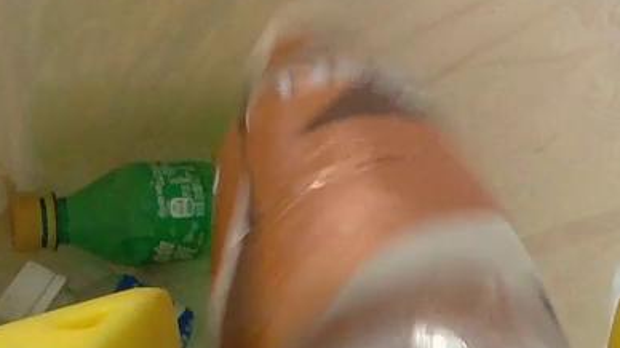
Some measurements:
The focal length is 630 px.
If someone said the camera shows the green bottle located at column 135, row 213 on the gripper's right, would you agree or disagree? Disagree
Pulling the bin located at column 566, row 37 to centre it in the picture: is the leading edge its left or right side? Left
